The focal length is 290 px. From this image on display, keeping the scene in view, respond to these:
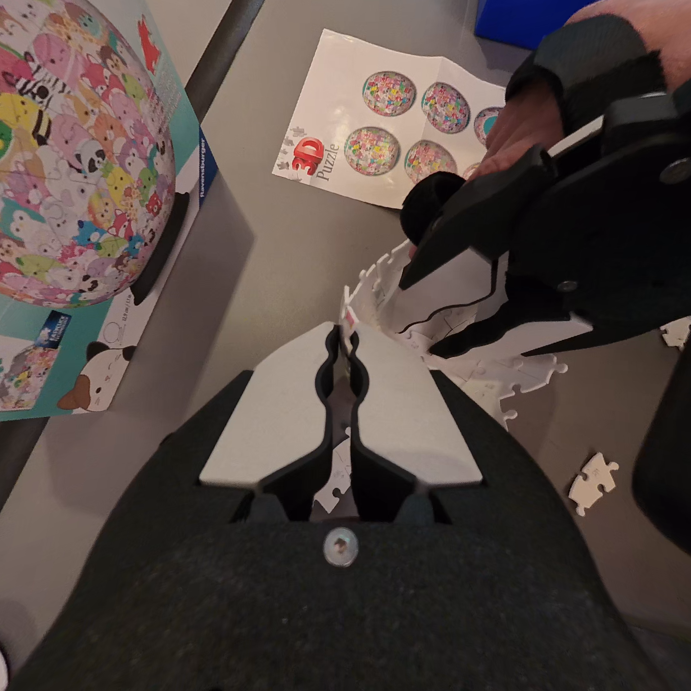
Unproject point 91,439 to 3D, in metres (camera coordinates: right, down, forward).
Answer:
(-0.162, 0.060, 0.185)

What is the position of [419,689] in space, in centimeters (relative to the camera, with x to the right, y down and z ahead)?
(0.9, 4.3, 3.6)

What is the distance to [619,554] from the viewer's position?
0.20 meters

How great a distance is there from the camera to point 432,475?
6.4 centimetres

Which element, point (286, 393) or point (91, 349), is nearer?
point (286, 393)

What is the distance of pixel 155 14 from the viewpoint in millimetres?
239

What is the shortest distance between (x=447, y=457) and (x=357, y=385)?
42mm

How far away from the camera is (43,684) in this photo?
1.52 inches

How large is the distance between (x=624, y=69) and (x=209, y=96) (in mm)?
270

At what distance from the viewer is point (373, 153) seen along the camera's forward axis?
0.24 metres

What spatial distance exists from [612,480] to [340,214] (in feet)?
0.92

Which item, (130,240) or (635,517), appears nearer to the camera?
(130,240)

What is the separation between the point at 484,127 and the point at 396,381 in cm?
27.6

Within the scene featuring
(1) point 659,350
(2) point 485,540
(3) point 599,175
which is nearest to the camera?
(2) point 485,540

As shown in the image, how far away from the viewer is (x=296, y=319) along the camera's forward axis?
210mm

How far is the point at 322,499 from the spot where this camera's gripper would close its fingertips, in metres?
0.12

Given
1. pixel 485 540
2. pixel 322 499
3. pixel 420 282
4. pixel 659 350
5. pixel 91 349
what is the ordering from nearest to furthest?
pixel 485 540, pixel 420 282, pixel 91 349, pixel 322 499, pixel 659 350

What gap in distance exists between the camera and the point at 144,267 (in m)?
0.18

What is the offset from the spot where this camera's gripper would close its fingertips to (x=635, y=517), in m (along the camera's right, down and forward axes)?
(0.209, 0.133, 0.064)

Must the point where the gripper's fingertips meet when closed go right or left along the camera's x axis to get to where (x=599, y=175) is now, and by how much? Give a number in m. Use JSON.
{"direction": "right", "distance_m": 0.066}

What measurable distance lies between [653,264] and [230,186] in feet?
0.81

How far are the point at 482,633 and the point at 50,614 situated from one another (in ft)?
0.85

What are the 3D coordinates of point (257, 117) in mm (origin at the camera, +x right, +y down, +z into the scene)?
(-71, -183, 233)

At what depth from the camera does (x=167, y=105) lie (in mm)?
156

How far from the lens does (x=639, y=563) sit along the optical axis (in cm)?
20.3

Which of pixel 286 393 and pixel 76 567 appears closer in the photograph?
pixel 286 393

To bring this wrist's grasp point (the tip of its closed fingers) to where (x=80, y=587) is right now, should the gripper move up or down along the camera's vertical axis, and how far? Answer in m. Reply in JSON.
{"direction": "down", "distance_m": 0.049}
